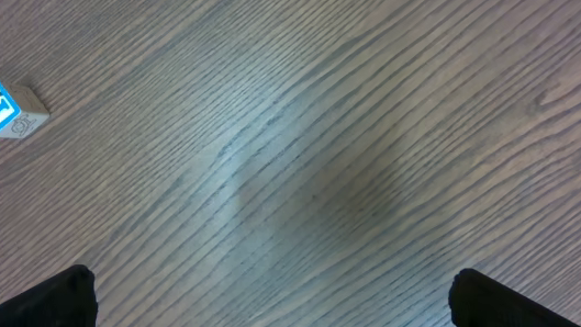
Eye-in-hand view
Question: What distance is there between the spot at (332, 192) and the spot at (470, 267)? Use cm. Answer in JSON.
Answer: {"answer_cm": 11.7}

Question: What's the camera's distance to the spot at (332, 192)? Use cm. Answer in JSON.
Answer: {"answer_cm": 26.8}

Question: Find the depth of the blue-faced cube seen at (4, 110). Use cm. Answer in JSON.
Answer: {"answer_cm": 24.3}

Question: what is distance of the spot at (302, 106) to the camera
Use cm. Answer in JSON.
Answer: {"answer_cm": 26.6}

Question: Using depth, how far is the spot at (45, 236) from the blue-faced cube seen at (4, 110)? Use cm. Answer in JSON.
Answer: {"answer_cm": 10.2}

